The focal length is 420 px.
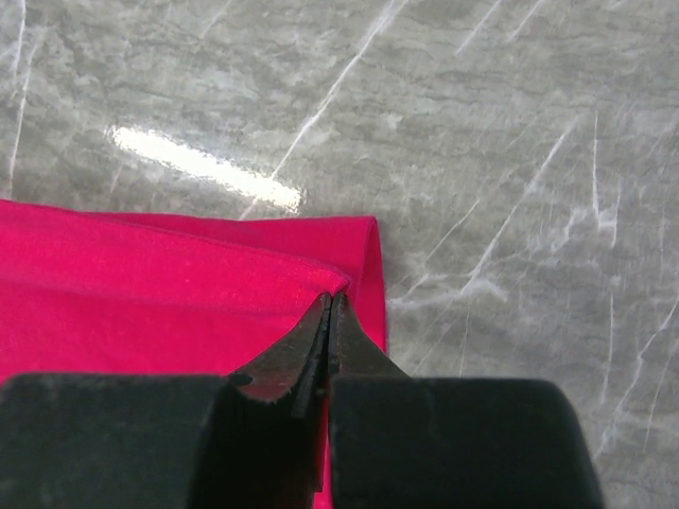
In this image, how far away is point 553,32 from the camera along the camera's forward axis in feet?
0.684

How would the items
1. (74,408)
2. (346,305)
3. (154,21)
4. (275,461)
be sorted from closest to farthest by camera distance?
1. (74,408)
2. (275,461)
3. (346,305)
4. (154,21)

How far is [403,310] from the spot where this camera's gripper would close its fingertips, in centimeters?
8.1

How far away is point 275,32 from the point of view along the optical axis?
0.729 feet

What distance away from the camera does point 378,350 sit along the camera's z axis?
3.70 inches

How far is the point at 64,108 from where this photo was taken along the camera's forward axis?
0.236m

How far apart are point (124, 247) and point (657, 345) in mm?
280

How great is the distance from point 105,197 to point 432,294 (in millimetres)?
190

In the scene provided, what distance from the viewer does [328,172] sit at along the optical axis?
22.2 centimetres

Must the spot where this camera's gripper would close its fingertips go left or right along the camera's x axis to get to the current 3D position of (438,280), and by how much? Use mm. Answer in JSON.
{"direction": "right", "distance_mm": 53}

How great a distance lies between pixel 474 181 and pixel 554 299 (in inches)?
2.88

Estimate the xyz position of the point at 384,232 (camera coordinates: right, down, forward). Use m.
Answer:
(0.019, -0.010, 0.221)

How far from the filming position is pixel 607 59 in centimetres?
20.6

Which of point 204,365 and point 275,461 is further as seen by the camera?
point 204,365

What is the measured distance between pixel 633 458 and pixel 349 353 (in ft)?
0.684

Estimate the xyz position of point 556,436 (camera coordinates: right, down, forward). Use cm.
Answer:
(1.6, 1.4, 3.1)

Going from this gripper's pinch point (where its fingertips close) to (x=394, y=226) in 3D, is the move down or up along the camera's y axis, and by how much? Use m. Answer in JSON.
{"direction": "up", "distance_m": 0.032}

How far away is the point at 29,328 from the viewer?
0.789ft

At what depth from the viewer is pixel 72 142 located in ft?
0.775

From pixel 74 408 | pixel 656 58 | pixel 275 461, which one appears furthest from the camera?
pixel 656 58

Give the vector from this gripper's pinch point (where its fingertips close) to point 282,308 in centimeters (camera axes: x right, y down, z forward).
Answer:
(-2.8, 1.0, 6.3)

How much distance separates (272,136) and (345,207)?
0.055 metres

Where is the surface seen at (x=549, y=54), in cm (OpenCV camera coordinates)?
(10.2, -10.0, 20.9)

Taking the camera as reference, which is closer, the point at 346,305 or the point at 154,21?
the point at 346,305

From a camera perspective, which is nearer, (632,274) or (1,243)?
(632,274)

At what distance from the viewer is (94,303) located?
235 millimetres

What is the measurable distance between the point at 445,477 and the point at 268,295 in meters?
0.187
